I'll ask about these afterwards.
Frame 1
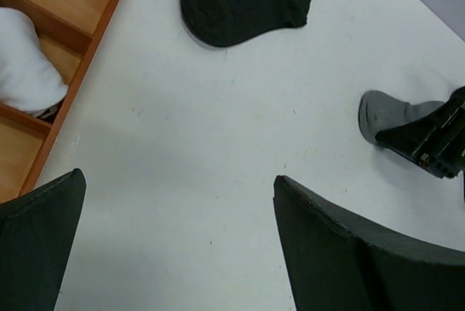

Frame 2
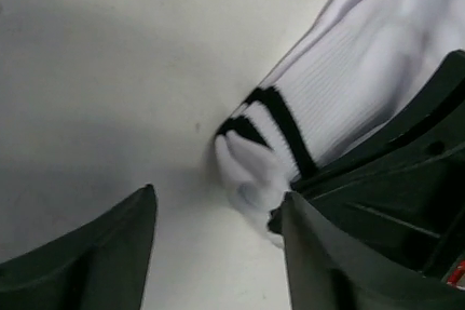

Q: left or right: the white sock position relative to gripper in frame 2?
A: Right.
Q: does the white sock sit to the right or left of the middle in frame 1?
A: Left.
